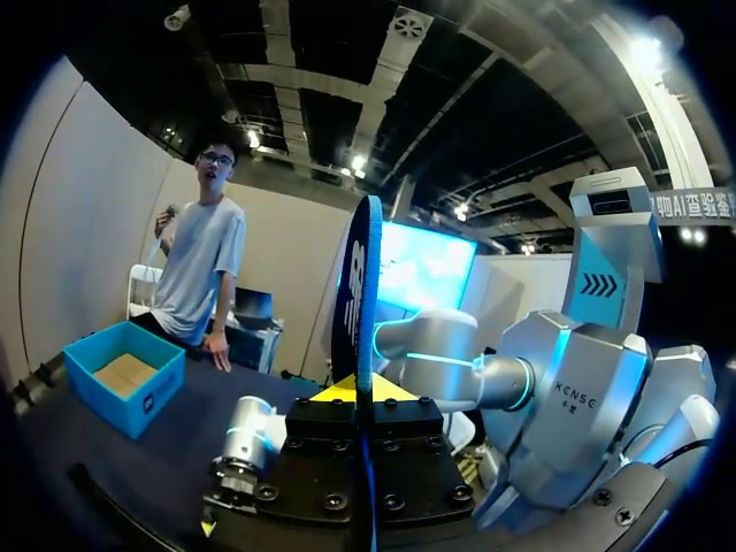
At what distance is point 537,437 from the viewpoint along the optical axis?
28.1 cm

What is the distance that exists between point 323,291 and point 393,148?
13.139 ft

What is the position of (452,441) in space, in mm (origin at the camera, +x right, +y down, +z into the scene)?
(457, 840, 1024)

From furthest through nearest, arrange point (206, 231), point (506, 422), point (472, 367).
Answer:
point (206, 231) → point (506, 422) → point (472, 367)

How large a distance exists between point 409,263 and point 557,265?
1722 mm

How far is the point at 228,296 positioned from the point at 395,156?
520.7 cm

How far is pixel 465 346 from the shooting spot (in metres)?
0.37

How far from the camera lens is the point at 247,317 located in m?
1.76

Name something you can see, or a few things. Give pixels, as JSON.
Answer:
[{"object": "insole", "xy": [357, 286]}]

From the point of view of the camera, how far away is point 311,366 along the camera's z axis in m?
2.34

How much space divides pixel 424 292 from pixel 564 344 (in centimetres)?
147.1

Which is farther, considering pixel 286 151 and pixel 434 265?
pixel 286 151

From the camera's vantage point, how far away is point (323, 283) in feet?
7.68

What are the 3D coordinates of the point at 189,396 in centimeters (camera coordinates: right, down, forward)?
(-59.9, 38.8, 59.4)

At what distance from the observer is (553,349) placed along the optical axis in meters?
0.38

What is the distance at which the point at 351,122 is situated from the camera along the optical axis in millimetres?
4229

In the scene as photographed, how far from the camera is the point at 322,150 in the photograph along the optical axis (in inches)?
215.35

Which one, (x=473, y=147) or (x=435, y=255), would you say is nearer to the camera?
(x=435, y=255)
